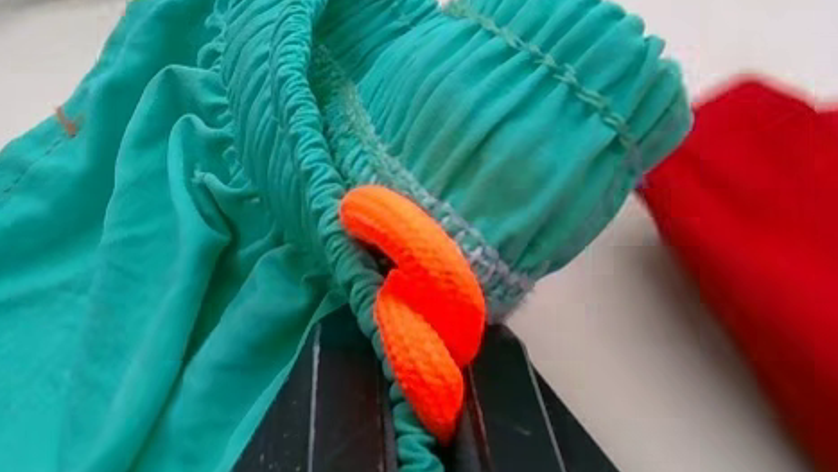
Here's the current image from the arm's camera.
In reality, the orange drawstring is 0.011m wide.
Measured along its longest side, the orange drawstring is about 0.024m.
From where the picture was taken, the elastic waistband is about 0.076m away.
